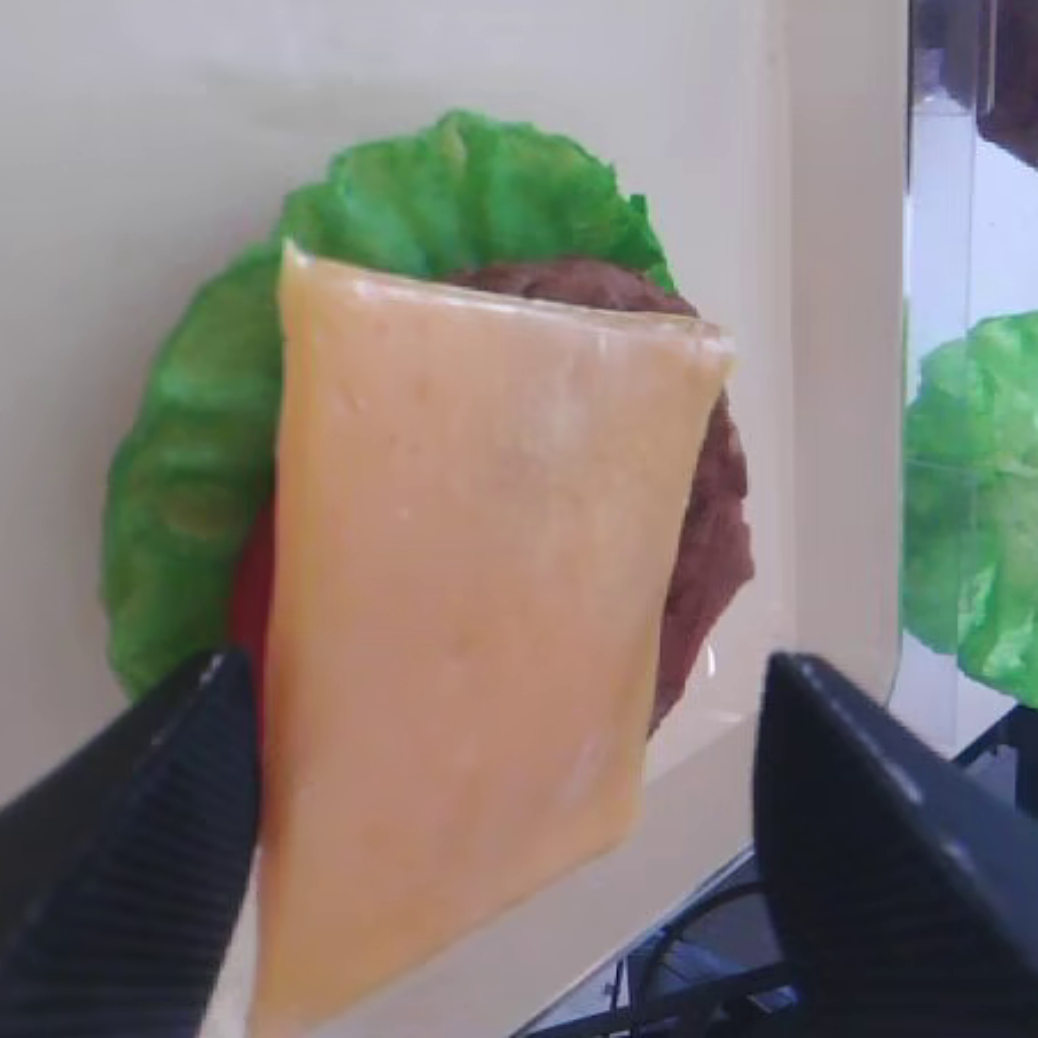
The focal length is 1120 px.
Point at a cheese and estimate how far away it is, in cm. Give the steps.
Pixel: (466, 628)
Edge pixels: (479, 927), (507, 295)
Size in pixels = √((507 − 479)² + (927 − 295)²) = 633 px
True size ≈ 7.9 cm
Distance from the camera = focal length × true size / size in pixels = 1120 × 7.9 / 633 = 14.0 cm
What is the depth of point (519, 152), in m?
0.175
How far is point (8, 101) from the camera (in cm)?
14.8
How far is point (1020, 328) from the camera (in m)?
0.287
